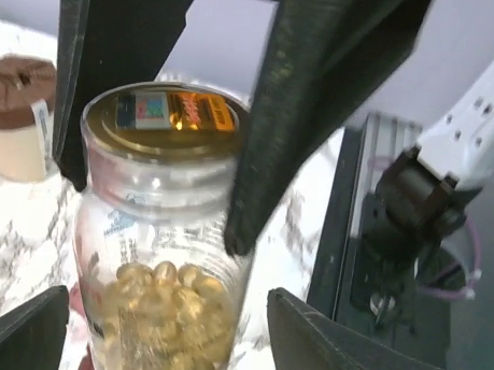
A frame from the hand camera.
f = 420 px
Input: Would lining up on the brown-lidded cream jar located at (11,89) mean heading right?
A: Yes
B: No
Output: B
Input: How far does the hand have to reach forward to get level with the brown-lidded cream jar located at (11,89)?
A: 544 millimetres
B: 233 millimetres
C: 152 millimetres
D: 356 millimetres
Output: D
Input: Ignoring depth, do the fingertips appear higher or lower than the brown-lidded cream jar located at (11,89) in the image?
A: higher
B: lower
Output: B
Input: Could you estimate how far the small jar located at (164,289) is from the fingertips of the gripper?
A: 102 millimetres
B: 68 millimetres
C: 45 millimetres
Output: C
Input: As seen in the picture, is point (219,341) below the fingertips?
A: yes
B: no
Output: A
